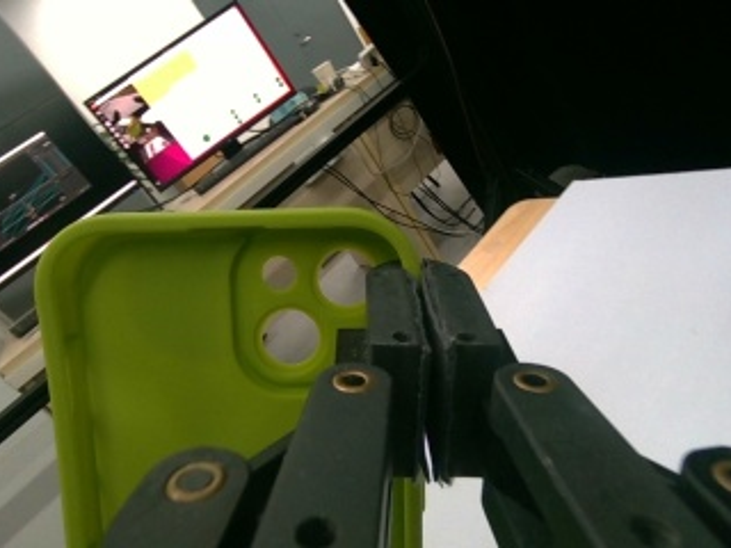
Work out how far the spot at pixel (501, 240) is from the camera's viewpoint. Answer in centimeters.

Approximately 64.9 centimeters.

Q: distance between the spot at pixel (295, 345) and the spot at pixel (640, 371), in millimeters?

Approximately 1793 millimeters.

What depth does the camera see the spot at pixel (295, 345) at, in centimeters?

Approximately 207.5 centimeters.

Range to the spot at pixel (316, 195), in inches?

Approximately 62.5 inches.

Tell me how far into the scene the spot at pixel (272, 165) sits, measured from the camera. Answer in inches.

Approximately 58.4 inches.

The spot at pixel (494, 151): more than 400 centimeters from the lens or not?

No.

